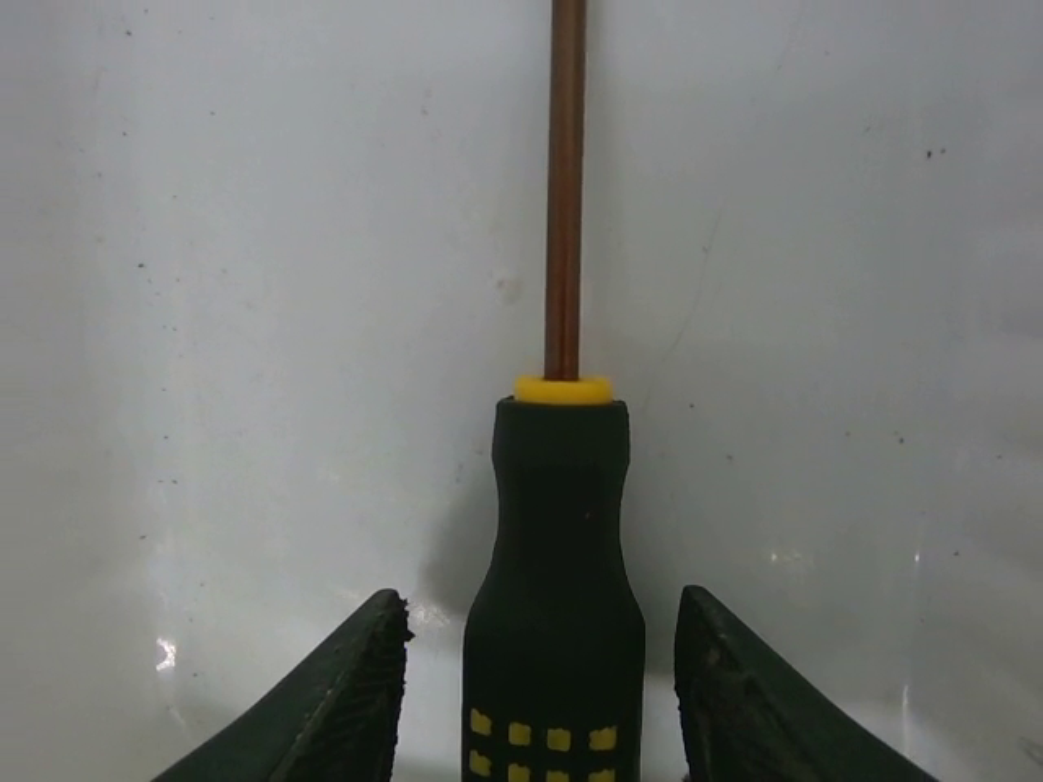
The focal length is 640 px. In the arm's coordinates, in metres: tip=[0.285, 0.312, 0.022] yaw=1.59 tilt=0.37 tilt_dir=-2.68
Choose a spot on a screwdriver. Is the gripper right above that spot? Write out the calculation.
Screwdriver: at (554, 540)
Going straight down, the gripper lands at: (541, 624)
Offset right in the image ≈ 0.003 m
Offset up in the image ≈ 0.018 m
Image right, in the arm's axes = (cos(yaw), sin(yaw)) = (cos(1.59), sin(1.59)) = (-0.019, 1.000)
Image up, in the arm's axes = (-sin(yaw), cos(yaw)) = (-1.000, -0.019)
Move = offset right · image right + offset up · image up = 0.003 · (-0.019, 1.000) + 0.018 · (-1.000, -0.019) = (-0.018, 0.003) m
Goal = tip + move = (0.285, 0.312) + (-0.018, 0.003) = (0.267, 0.315) m
Length of the move = √((-0.018)² + 0.003²) = 0.018 m
Lined up (within 0.02 m)? 0.018 < 0.02, so yes
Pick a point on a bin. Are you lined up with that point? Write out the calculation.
Bin: at (246, 326)
Going straight down, the gripper lands at: (541, 624)
Offset right in the image ≈ -0.051 m
Offset up in the image ≈ 0.045 m
Image right, in the arm's axes = (cos(yaw), sin(yaw)) = (cos(1.59), sin(1.59)) = (-0.019, 1.000)
Image up, in the arm's axes = (-sin(yaw), cos(yaw)) = (-1.000, -0.019)
Move = offset right · image right + offset up · image up = -0.051 · (-0.019, 1.000) + 0.045 · (-1.000, -0.019) = (-0.044, -0.052) m
Goal = tip + move = (0.285, 0.312) + (-0.044, -0.052) = (0.241, 0.260) m
Length of the move = √((-0.044)² + (-0.052)²) = 0.068 m
Lined up (within 0.02 m)? 0.068 ≥ 0.02, so no
